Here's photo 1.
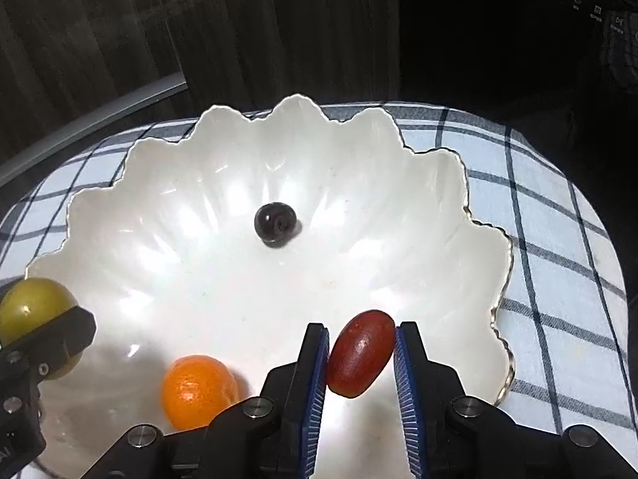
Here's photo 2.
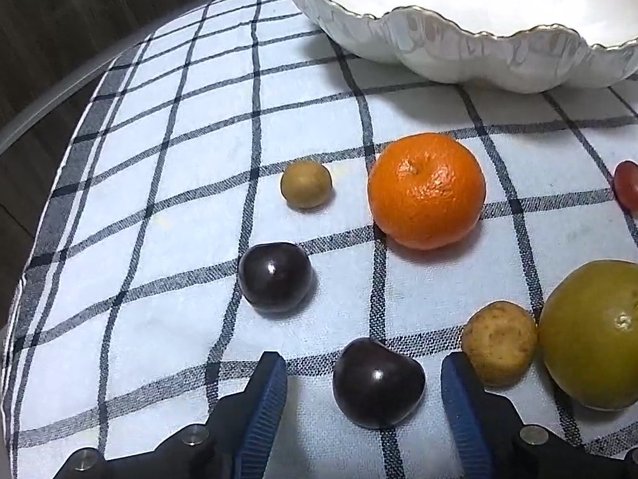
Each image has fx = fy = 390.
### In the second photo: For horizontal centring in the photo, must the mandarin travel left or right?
left

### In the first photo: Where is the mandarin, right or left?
left

